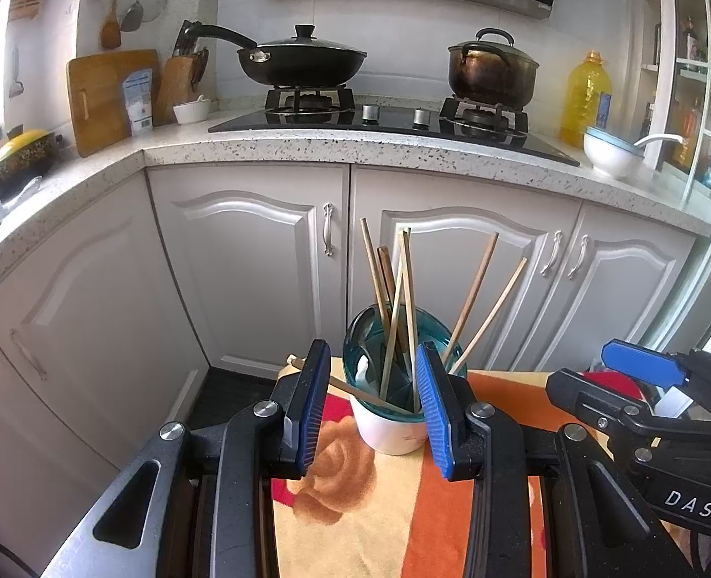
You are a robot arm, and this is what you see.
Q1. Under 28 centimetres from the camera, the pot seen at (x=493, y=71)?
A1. No

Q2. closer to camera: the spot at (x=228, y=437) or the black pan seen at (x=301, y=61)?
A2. The spot at (x=228, y=437)

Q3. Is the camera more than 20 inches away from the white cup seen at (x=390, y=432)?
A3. No

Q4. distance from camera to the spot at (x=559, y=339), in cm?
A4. 68.7 centimetres

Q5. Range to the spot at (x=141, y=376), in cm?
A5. 60.1 centimetres

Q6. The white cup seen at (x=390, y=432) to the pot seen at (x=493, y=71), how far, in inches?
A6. 27.3 inches

